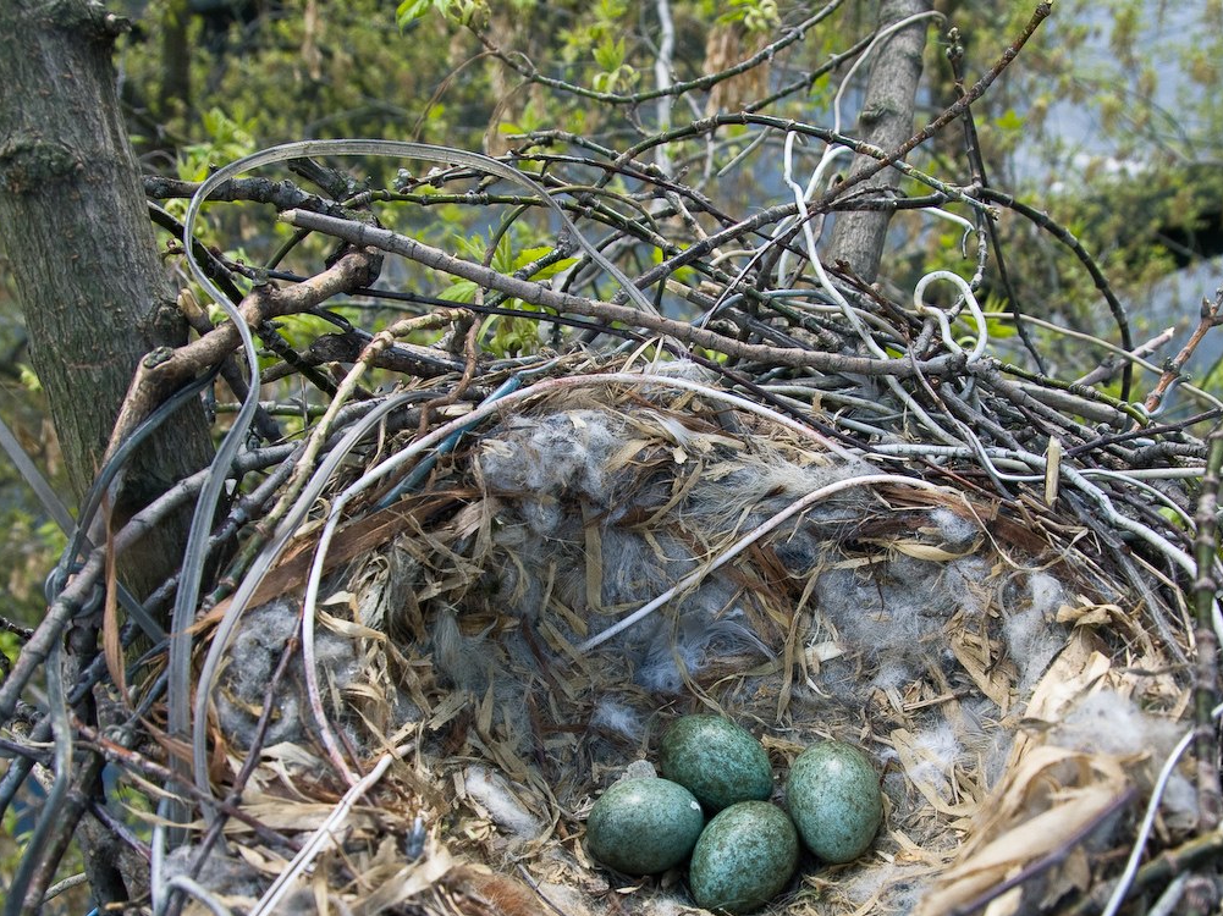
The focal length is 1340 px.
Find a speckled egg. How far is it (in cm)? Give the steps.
Position in the image: (833, 800)
Edges: (826, 741), (843, 861)
Apparent span = sqrt((843 - 826)^2 + (861 - 741)^2) = 121 px
True span: about 3.5 cm
Depth = focal length * true span / apparent span = 1340 * 3.5 / 121 = 38.8 cm
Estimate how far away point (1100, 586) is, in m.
0.352
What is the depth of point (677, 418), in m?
0.392
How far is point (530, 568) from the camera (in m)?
0.404
